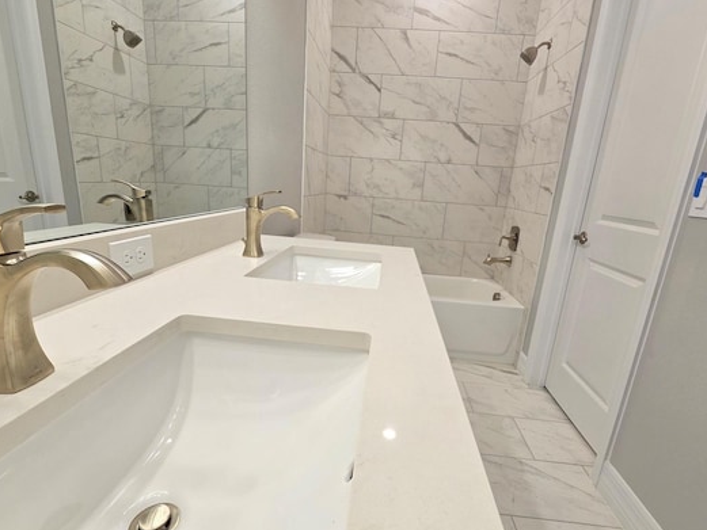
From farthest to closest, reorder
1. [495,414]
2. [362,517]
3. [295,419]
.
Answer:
[495,414], [295,419], [362,517]

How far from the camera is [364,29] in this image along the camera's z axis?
2593 mm

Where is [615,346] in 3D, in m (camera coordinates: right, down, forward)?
(1.07, 0.33, 1.42)

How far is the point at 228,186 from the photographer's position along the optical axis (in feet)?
4.52

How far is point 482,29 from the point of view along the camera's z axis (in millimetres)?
2514

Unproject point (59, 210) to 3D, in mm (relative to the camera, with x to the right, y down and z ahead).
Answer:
(-301, -55, 380)

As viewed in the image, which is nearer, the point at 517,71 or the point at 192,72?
the point at 192,72

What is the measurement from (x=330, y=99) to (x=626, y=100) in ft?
6.10

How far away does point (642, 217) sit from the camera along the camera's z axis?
134 cm

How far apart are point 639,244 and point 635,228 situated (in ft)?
0.24

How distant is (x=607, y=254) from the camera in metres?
1.53

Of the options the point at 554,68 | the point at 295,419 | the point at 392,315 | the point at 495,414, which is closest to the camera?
the point at 295,419

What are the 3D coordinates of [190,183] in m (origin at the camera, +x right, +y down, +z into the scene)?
(-0.51, -0.25, 1.15)

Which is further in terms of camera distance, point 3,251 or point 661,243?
point 661,243

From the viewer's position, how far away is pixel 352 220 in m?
2.91

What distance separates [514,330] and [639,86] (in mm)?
1369

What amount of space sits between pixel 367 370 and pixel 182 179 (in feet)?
2.98

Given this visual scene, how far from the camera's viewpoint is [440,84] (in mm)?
2619

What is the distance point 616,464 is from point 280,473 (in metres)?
1.34

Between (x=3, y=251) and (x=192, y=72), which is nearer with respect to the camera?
(x=3, y=251)

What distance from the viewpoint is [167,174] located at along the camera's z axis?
3.41 ft

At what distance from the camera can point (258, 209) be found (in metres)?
1.11

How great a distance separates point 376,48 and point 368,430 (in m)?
2.82
